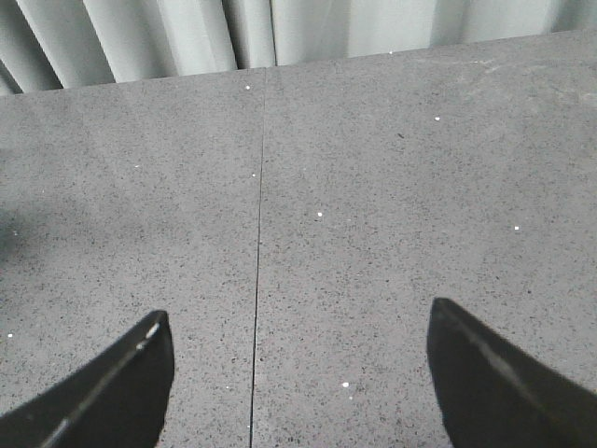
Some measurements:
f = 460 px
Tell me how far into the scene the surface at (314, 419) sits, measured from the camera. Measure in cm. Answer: about 34.3 cm
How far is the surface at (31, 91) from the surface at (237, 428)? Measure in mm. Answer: about 638 mm
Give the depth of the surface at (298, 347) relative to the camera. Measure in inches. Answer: about 15.1 in
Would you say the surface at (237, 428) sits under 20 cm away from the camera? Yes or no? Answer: no
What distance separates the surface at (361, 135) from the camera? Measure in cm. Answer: about 55.6 cm
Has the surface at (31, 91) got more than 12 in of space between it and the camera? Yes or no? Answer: yes
